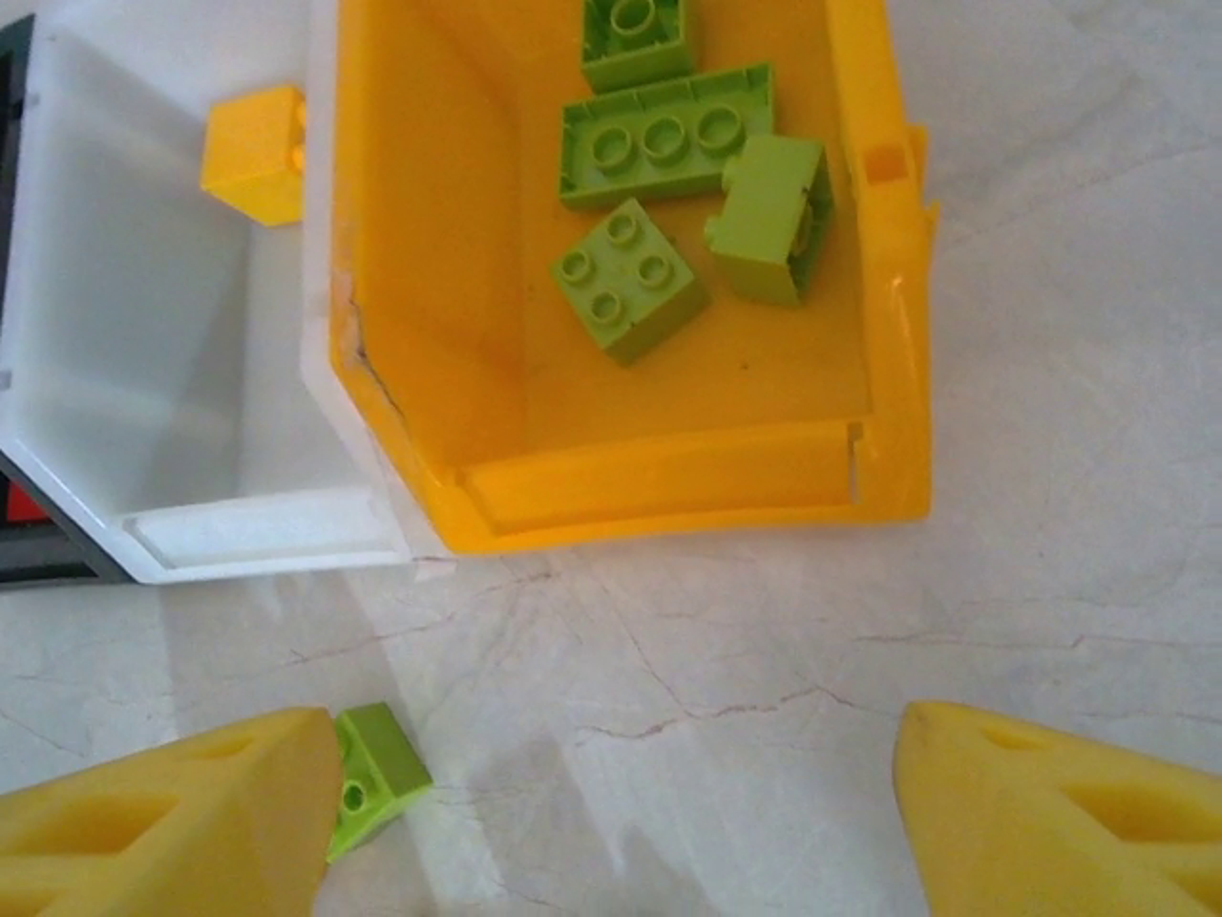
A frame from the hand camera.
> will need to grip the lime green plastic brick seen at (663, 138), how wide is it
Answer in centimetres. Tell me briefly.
Close to 3.3 cm.
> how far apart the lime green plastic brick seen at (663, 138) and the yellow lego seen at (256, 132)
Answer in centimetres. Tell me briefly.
About 14.1 cm.
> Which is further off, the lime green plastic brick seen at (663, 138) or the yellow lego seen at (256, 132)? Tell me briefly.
Probably the yellow lego.
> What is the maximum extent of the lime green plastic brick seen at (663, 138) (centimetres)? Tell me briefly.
About 6.3 cm, I think.
